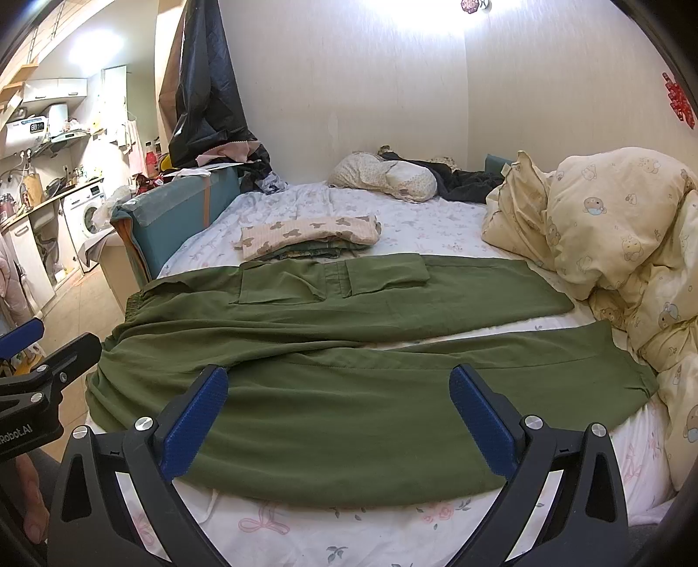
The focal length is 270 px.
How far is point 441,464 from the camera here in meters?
0.221

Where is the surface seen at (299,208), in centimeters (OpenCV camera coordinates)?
(-16.1, -32.8, 104.1)

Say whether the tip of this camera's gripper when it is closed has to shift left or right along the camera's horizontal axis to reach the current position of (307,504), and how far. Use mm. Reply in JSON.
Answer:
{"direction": "left", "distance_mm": 31}

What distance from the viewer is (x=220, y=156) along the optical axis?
1.034m

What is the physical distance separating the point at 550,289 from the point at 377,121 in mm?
1436

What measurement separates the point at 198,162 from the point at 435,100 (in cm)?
145.8

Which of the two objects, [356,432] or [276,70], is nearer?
[356,432]

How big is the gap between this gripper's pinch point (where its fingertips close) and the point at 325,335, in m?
0.267

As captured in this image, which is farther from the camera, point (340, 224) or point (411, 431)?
point (340, 224)

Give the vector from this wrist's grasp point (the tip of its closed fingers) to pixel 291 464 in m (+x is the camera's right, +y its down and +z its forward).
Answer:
(-0.050, 0.141, 0.099)

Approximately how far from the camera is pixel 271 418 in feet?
0.919

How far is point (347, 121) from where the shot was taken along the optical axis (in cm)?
142.2

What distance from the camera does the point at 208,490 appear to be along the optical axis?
0.654 ft

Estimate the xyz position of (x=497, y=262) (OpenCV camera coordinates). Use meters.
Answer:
(0.390, -0.069, 0.580)

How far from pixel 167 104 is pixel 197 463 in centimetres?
140.4

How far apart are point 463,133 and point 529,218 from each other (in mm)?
1313

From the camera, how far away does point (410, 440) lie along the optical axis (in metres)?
0.251

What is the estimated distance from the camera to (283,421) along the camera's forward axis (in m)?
0.277

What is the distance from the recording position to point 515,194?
0.576 metres

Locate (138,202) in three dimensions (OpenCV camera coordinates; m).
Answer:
(-0.455, -0.199, 0.461)

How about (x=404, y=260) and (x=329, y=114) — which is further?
(x=329, y=114)

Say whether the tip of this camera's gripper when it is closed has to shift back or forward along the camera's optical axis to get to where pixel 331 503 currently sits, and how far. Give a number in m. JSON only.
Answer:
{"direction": "forward", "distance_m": 0.065}

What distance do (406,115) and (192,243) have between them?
58.10 inches

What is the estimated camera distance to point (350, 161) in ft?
4.470

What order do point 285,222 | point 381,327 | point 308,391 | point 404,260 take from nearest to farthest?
1. point 308,391
2. point 381,327
3. point 404,260
4. point 285,222

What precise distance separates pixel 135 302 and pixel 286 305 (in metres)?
0.345

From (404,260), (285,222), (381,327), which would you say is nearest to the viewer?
(381,327)
